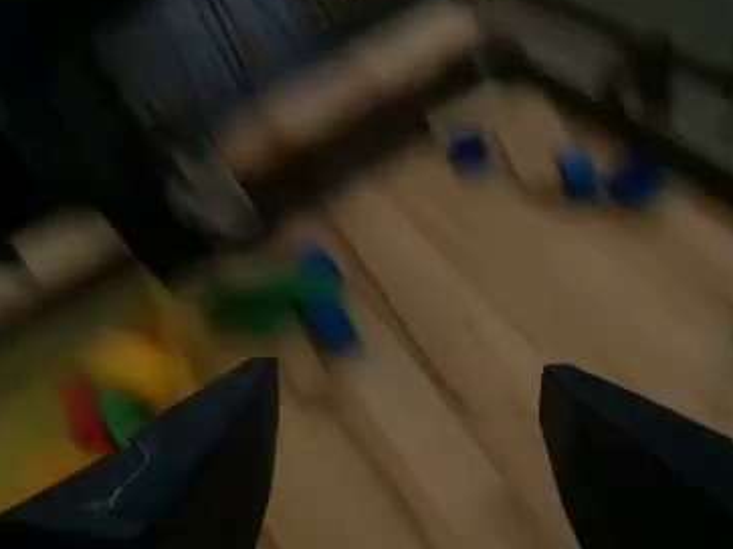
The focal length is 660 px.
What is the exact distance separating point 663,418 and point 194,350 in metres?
0.445

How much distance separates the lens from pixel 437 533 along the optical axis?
1.236 ft

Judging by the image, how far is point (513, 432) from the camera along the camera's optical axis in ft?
1.327

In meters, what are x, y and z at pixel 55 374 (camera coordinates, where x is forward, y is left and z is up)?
(0.517, 0.248, -0.080)

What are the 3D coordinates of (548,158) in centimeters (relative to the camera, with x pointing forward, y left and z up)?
(52.1, -14.4, 9.2)

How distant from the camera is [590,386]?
3.72 inches

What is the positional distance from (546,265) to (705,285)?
0.104 metres

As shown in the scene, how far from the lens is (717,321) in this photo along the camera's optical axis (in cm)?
41.7

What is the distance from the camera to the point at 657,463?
73 millimetres

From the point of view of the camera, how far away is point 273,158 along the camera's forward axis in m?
0.619

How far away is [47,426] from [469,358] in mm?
322

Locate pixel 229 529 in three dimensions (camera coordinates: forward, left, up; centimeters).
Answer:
(7.8, 1.7, -3.1)

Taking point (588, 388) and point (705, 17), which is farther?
point (705, 17)

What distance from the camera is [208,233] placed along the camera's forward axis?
0.576 metres

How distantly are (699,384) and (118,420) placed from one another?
0.376 meters

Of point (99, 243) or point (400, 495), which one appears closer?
point (400, 495)

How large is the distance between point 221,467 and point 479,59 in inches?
24.41

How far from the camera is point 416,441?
41.8 cm

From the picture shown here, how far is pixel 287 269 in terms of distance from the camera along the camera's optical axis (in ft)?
1.641

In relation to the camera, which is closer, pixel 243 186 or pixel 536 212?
pixel 536 212

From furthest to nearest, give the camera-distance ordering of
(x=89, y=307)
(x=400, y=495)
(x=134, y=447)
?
(x=89, y=307) > (x=400, y=495) > (x=134, y=447)

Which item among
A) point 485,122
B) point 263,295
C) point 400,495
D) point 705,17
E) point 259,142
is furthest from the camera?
point 705,17

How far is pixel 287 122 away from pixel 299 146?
0.048 metres
